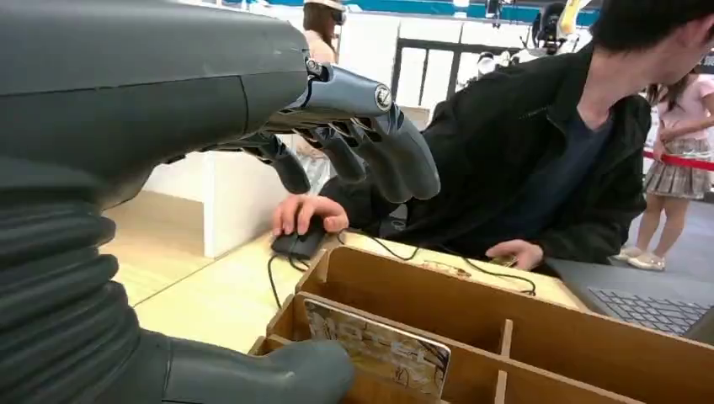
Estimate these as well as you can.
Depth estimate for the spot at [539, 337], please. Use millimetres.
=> 165 mm
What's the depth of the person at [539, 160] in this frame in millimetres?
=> 625 mm
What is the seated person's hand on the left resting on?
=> The hand is resting on a black computer mouse.
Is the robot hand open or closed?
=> The robot hand is open.
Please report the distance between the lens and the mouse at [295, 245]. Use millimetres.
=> 482 mm
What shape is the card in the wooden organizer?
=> Rectangular with rounded corners
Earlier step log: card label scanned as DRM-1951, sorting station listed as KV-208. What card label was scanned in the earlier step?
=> The scanned card label was DRM-1951.
